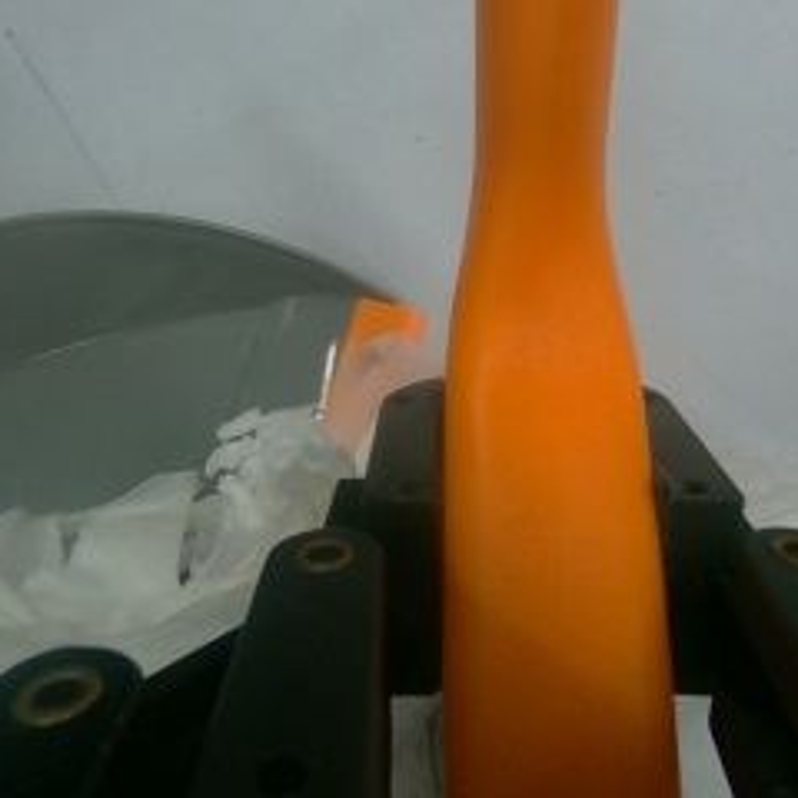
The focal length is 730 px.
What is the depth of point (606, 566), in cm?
7.4
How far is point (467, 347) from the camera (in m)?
0.087
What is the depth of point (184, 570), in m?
0.161
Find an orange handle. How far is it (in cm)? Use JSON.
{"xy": [560, 716], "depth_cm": 6.8}
